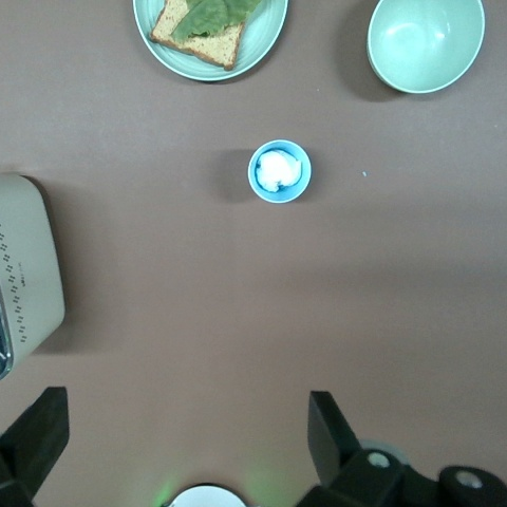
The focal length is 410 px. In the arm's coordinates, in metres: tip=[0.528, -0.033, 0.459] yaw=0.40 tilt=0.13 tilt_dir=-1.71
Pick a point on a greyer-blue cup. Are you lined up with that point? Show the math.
Greyer-blue cup: at (280, 172)
Where the gripper would land: (227, 239)
Gap right in the picture ≈ 0.073 m
Gap up in the picture ≈ 0.096 m
Picture right, in the arm's axes = (cos(yaw), sin(yaw)) = (cos(0.40), sin(0.40)) = (0.921, 0.389)
Picture up, in the arm's axes = (-sin(yaw), cos(yaw)) = (-0.389, 0.921)
Move = gap right * picture right + gap up * picture up = 0.073 * (0.921, 0.389) + 0.096 * (-0.389, 0.921) = (0.030, 0.117) m
Target = tip + move = (0.528, -0.033) + (0.030, 0.117) = (0.558, 0.084) m
Distance to move = sqrt(0.030^2 + 0.117^2) = 0.121 m
Lined up (within 0.02 m)? 0.121 >= 0.02, so no
